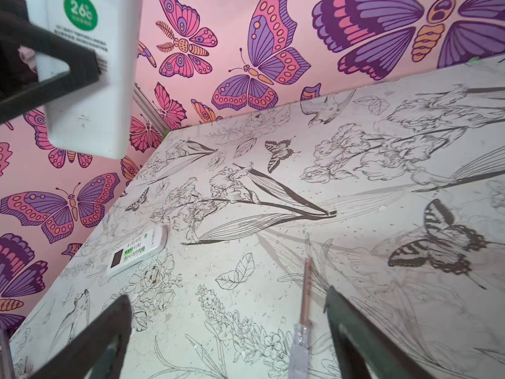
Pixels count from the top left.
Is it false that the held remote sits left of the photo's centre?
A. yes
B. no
B
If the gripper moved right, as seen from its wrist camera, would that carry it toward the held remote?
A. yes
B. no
B
